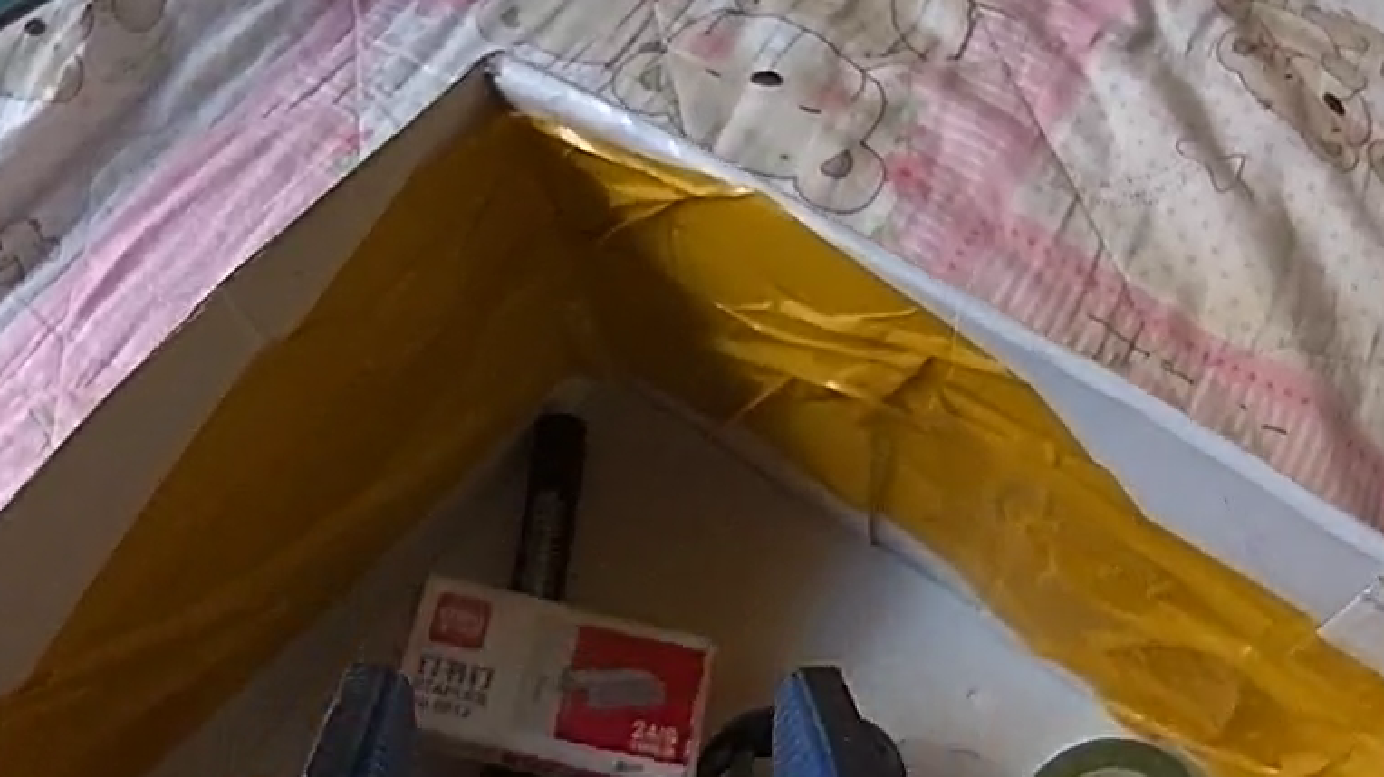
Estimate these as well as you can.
Q1. longest dimension the small red-and-white carton
Use a full sentence.
A1. Along its longest axis, the small red-and-white carton measures 6.9 cm.

Q2. What width must the gripper clear to close on the small red-and-white carton? Use a full sentence.
A2. To fit around the small red-and-white carton, the fingers should spread 3.9 cm.

Q3. Let me check the distance from the bed cover at <1234, 134> to the small red-and-white carton at <529, 681>. Use a full sentence.
A3. The segment joining the bed cover at <1234, 134> and the small red-and-white carton at <529, 681> has a length of 28.2 cm.

